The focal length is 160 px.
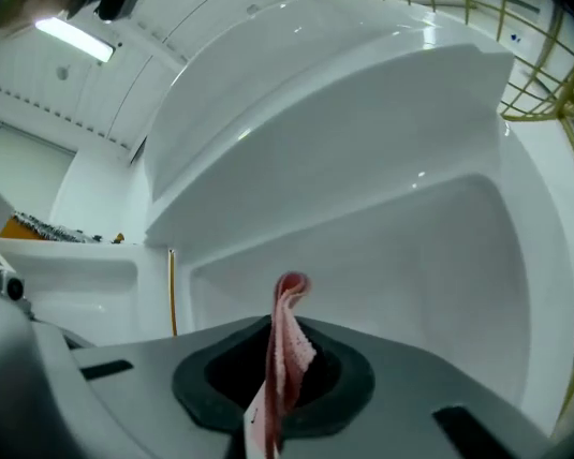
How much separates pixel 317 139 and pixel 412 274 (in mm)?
201

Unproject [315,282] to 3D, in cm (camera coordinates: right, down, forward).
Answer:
(4.4, 7.9, 23.3)

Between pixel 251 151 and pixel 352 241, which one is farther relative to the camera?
pixel 352 241

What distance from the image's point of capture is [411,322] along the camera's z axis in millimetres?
159

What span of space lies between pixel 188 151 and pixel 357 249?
0.20 metres

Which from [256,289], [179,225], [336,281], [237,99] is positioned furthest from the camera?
[336,281]

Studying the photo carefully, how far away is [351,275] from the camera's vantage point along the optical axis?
21.2 cm

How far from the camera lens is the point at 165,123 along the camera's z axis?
0.242 feet

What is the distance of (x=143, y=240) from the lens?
0.14 m

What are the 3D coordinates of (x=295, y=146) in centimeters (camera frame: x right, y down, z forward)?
(0.4, -3.7, 6.8)

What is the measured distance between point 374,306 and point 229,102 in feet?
0.83

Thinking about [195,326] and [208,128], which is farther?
[195,326]

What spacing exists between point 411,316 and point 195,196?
0.26m

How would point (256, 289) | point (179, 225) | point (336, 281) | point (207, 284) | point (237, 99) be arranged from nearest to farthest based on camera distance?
point (237, 99), point (179, 225), point (207, 284), point (256, 289), point (336, 281)

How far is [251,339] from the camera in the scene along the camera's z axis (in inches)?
2.95

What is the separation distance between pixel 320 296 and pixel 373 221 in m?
0.14

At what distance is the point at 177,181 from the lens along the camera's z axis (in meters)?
0.09

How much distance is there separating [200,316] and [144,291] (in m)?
0.06

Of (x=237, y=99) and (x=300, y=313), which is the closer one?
(x=237, y=99)

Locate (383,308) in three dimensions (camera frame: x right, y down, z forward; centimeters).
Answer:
(12.9, 10.3, 18.4)

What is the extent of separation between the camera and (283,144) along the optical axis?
66 mm

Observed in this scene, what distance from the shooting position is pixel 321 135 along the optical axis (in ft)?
0.21

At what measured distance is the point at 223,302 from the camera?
15.4 cm
